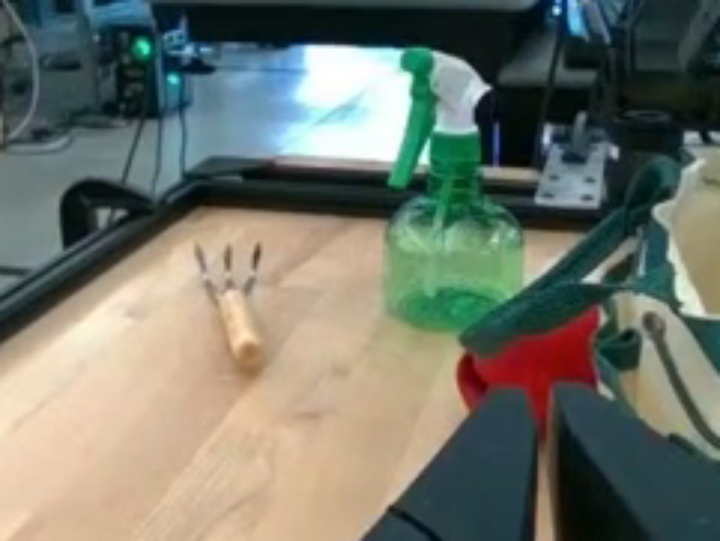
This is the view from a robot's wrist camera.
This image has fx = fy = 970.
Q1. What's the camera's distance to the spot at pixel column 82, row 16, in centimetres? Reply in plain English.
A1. Close to 472.2 cm.

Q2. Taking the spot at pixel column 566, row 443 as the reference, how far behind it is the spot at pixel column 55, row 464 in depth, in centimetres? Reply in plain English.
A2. Close to 36.6 cm.

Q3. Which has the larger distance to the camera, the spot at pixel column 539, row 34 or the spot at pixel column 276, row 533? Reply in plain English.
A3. The spot at pixel column 539, row 34 is further away.

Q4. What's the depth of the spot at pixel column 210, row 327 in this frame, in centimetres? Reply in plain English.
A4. Its depth is about 59.9 cm.

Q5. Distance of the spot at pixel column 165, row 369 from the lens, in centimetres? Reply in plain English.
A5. Its depth is about 54.8 cm.

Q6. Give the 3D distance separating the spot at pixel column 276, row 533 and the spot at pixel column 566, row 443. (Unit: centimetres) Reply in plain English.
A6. Best guess: 32.8 cm.

